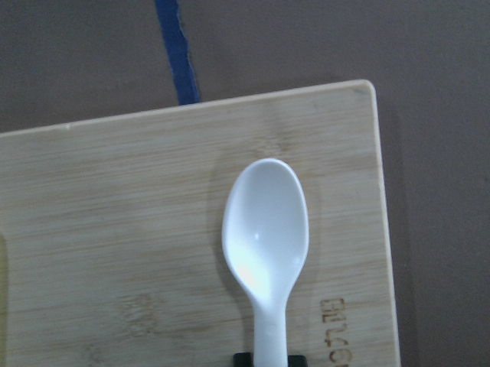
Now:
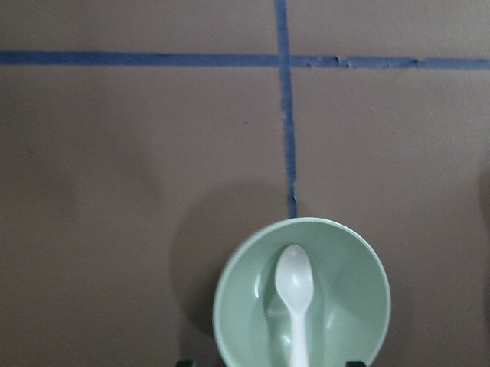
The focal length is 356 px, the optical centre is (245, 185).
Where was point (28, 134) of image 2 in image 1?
out of view
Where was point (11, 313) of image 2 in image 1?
out of view
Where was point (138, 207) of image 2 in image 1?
out of view
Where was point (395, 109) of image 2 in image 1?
out of view
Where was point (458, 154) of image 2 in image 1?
out of view
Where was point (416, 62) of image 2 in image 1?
out of view
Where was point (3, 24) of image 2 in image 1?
out of view
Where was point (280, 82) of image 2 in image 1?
out of view
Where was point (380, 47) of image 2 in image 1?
out of view
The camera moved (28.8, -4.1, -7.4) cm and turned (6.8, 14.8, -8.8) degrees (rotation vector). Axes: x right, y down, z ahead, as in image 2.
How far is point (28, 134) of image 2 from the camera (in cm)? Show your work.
In image 1: out of view, so can't triangulate
Depth ~ 26.0 cm
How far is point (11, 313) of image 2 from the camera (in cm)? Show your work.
In image 1: out of view, so can't triangulate
Depth ~ 26.2 cm
